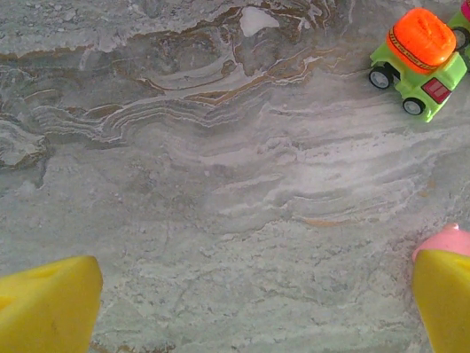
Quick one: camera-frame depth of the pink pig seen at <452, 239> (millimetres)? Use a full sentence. From the lens, the pink pig seen at <452, 239> is about 149 millimetres away.
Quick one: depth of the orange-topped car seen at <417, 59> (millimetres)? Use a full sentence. From the lens, the orange-topped car seen at <417, 59> is about 166 millimetres away.
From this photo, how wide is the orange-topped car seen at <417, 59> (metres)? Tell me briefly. The orange-topped car seen at <417, 59> measures 0.041 metres across.
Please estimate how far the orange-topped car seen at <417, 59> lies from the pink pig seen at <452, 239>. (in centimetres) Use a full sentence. The Euclidean distance from the orange-topped car seen at <417, 59> to the pink pig seen at <452, 239> measures 8.4 centimetres.
